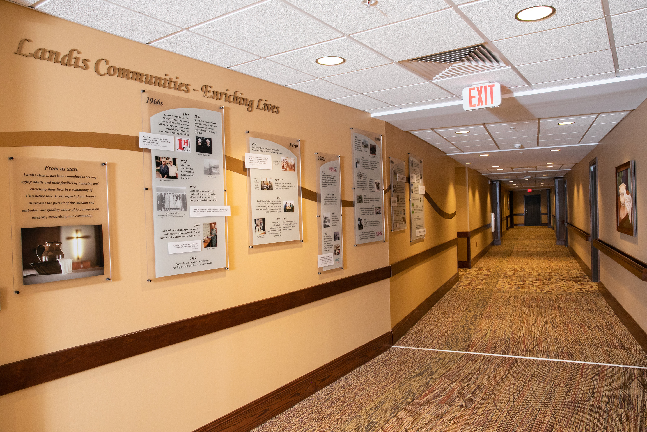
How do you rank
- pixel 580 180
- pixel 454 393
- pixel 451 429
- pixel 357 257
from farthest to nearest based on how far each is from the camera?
pixel 580 180 → pixel 357 257 → pixel 454 393 → pixel 451 429

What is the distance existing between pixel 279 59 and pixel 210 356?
7.23 ft

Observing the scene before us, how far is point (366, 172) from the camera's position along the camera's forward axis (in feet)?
15.8

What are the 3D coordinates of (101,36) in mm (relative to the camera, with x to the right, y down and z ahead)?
(-1301, -1053, 2453)

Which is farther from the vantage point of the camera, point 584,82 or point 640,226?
point 640,226

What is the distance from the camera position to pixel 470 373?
4309mm

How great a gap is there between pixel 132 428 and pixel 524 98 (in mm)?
4348

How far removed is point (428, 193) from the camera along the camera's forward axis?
7273 mm

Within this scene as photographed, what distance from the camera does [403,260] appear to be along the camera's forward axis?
5730 millimetres

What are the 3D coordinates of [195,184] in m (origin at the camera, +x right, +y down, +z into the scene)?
(-0.89, -0.22, 2.91)

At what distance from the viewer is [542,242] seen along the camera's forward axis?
1786 cm

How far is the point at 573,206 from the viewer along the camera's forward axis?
12.9 meters

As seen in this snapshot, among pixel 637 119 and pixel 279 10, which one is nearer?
pixel 279 10

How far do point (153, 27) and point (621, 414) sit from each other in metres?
4.44

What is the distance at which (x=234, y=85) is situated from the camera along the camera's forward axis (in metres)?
3.25

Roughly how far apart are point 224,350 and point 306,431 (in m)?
0.93

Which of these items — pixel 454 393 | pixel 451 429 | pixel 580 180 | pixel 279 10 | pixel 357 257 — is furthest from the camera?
pixel 580 180

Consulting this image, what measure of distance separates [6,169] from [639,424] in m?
4.52

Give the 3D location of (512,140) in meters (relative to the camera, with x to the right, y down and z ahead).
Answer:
(3.13, -1.24, 6.94)

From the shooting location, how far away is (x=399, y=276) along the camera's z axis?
5.67 metres

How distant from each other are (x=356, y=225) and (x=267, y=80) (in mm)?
1851

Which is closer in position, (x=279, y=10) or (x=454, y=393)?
(x=279, y=10)

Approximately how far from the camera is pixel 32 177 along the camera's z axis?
85.5 inches
